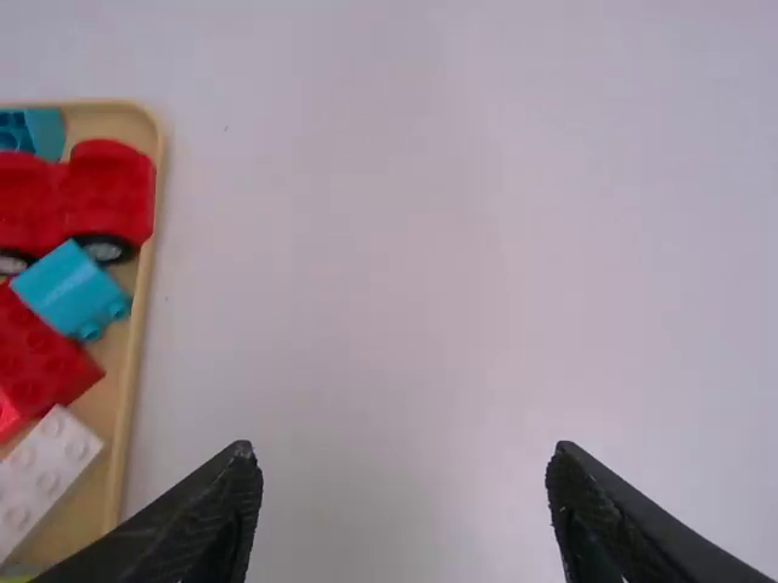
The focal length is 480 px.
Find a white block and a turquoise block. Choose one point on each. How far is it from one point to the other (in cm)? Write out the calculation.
White block: pixel (48, 471), depth ≈ 20.6 cm
Turquoise block: pixel (67, 290), depth ≈ 21.5 cm
Difference across the image ≈ 7.9 cm
Depth difference = 21.5 - 20.6 = 0.9 cm
Total distance = sqrt(difference across the image^2 + depth difference^2) = sqrt(7.9^2 + 0.9^2) = 8.0 cm
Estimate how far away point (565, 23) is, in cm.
32.2
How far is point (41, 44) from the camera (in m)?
0.307
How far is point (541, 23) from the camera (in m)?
0.321
